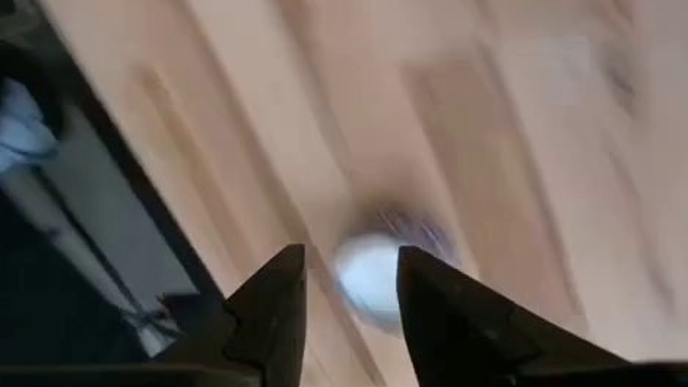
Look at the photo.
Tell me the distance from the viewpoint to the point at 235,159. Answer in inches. The depth is 10.9 in.
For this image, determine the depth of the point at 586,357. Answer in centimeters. The camera is 6.1 cm from the point at 586,357.
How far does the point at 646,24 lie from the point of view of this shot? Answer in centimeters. Approximately 18.0 cm.
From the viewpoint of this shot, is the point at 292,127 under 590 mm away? Yep.
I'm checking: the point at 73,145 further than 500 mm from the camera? Nope.
